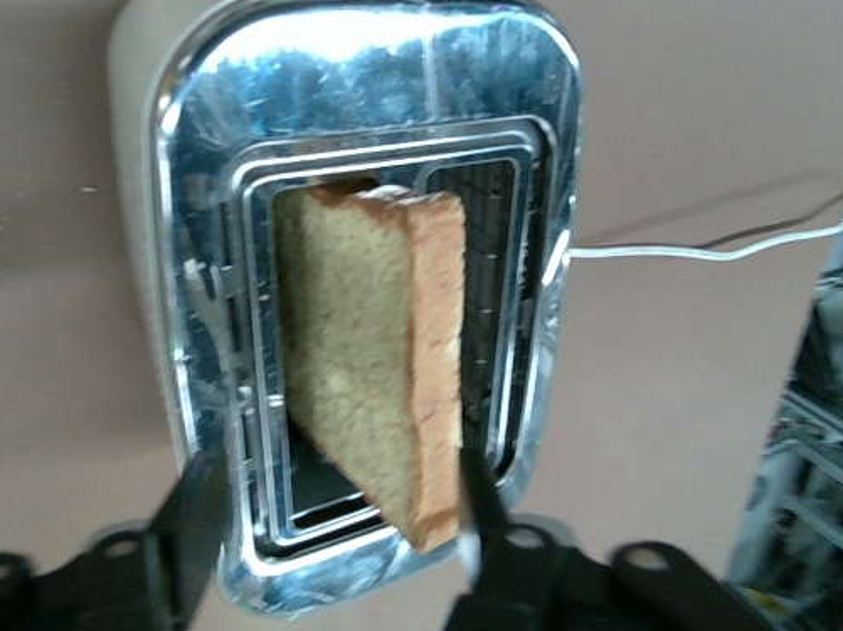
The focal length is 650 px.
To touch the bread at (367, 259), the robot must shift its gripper 1 centimeter to the right, 5 centimeters up and 2 centimeters forward.
